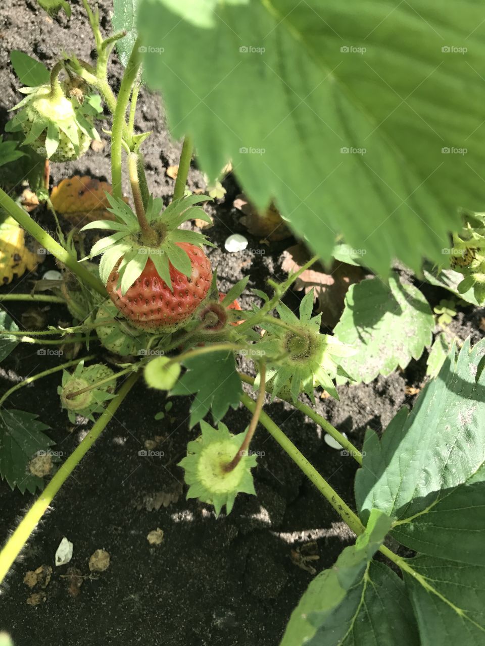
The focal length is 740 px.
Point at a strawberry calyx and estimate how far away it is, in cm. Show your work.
Location: (136, 246)
Edge pixels: (92, 257), (208, 218)
Size in pixels = sqrt((208 - 92)^2 + (257 - 218)^2) = 122 px
Physical size: about 3.2 cm
Depth = focal length * physical size / size in pixels = 740 * 3.2 / 122 = 19.4 cm
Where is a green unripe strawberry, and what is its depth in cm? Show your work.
Location: (55, 122)
Edge pixels: (20, 91), (88, 148)
Size in pixels = sqrt((88 - 20)^2 + (148 - 91)^2) = 89 px
Physical size: about 2.3 cm
Depth = focal length * physical size / size in pixels = 740 * 2.3 / 89 = 19.1 cm
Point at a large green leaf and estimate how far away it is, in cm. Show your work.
Location: (383, 327)
Edge pixels: (353, 377), (407, 285)
Size in pixels = sqrt((407 - 353)^2 + (377 - 285)^2) = 107 px
Physical size: about 3.7 cm
Depth = focal length * physical size / size in pixels = 740 * 3.7 / 107 = 25.6 cm
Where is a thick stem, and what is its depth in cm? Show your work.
Location: (122, 117)
Edge pixels: (113, 195), (137, 39)
Size in pixels = sqrt((137 - 113)^2 + (195 - 39)^2) = 158 px
Physical size: about 3.8 cm
Depth = focal length * physical size / size in pixels = 740 * 3.8 / 158 = 17.8 cm
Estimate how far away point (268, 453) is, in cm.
25.0
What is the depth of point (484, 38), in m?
0.132
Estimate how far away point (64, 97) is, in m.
0.193
